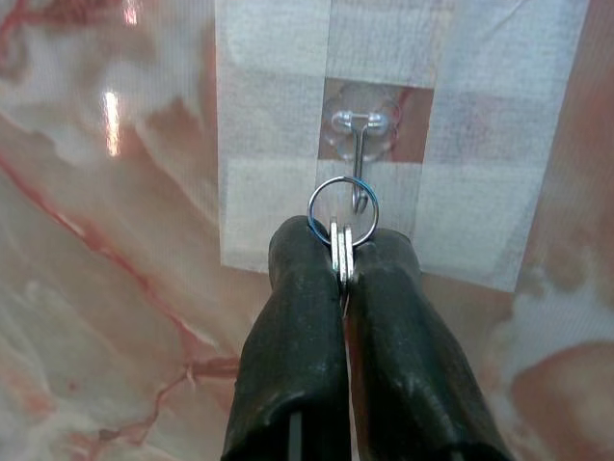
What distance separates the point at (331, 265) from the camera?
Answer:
10.1 cm
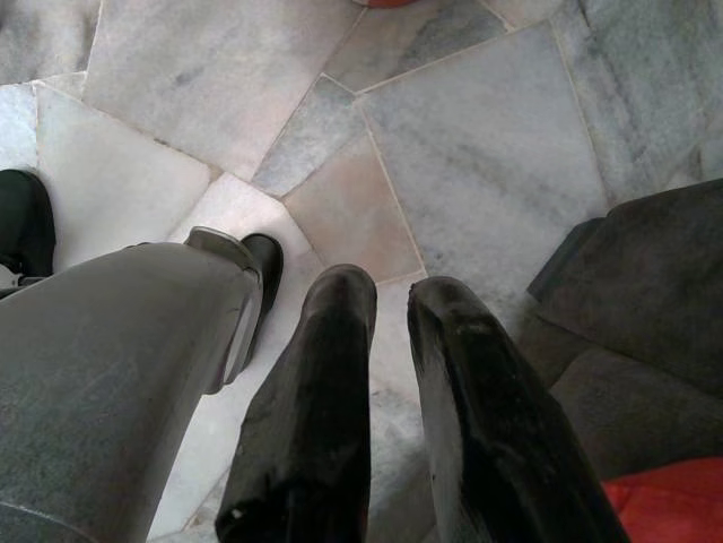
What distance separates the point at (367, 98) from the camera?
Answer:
61.2 cm
